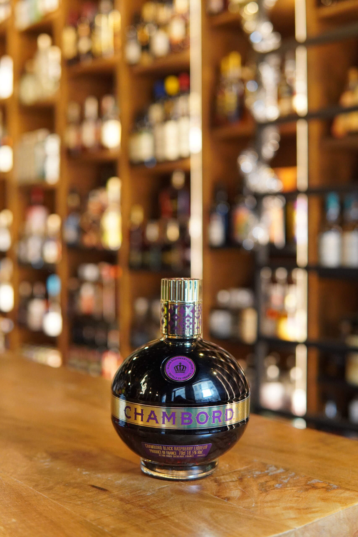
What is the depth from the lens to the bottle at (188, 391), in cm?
59.3
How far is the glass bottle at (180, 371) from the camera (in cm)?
59.3
